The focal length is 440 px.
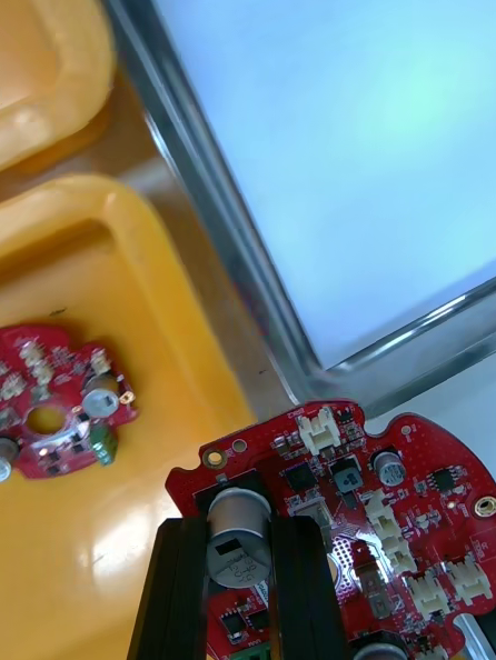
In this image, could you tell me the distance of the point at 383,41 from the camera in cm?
20.3

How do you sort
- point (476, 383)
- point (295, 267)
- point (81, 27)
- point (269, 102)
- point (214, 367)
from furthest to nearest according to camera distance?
point (476, 383)
point (295, 267)
point (269, 102)
point (214, 367)
point (81, 27)

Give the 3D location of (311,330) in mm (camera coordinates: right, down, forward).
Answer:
(35, 0, 242)

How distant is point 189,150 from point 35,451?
171 millimetres

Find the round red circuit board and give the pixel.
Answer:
(353,503)

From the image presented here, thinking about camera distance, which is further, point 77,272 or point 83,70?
point 77,272

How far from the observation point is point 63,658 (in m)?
0.28

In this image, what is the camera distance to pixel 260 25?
0.19 meters

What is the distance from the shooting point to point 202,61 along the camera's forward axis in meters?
0.19

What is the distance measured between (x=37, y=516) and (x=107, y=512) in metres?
0.04

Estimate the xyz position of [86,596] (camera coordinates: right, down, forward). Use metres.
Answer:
(-0.100, 0.164, 0.267)

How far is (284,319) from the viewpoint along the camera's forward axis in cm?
23.4

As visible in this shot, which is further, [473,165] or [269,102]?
[473,165]

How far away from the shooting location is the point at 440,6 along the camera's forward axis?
20.4 cm

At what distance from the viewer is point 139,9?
7.07 inches

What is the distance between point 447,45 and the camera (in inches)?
8.24

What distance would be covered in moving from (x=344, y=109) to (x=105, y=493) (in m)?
0.24

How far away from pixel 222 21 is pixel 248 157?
0.189 feet
